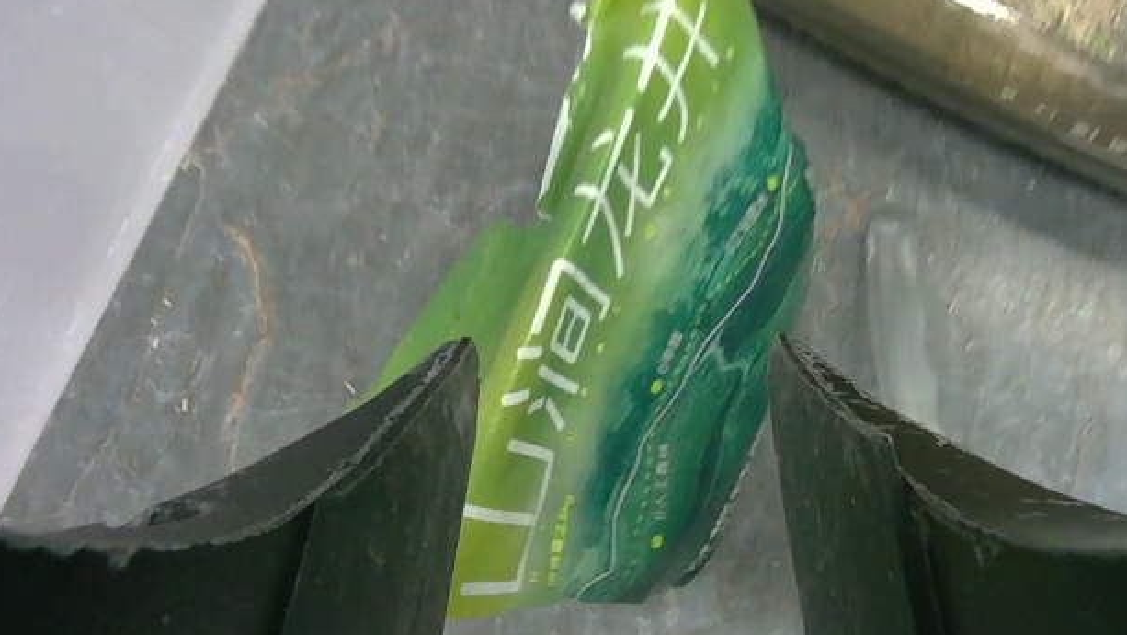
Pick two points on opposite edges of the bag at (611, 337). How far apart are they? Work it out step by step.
Physical size ≈ 20.7 cm
Edges: (466, 618), (762, 48)
Apparent size = √((762 − 466)² + (618 − 48)²) = 642 px
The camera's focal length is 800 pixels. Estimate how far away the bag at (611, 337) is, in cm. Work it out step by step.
Distance = focal length × physical size ÷ apparent size = 800 × 20.7 ÷ 642 = 25.8 cm
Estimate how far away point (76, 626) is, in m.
0.05
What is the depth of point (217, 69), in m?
0.52
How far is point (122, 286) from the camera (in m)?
0.50
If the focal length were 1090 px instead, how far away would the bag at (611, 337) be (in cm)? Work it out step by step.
Distance = focal length × physical size ÷ apparent size = 1090 × 20.7 ÷ 642 = 35.1 cm
